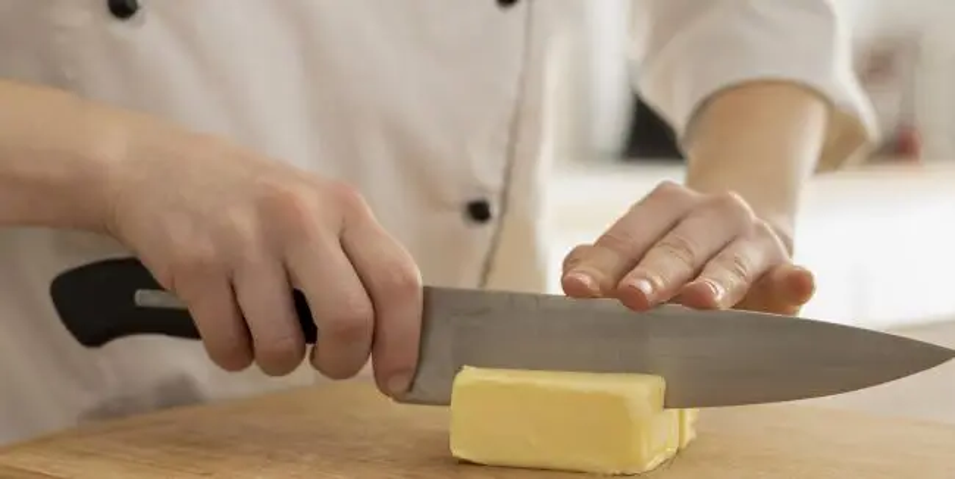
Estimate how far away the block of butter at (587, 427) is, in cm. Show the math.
Edges: (449, 421), (696, 432)
Real size ≈ 8.6 cm
Size in the image = √((696 − 449)² + (432 − 421)²) = 247 px
Focal length ≈ 2240 px
Depth = focal length × real size ÷ size in the image = 2240 × 8.6 ÷ 247 = 78.0 cm
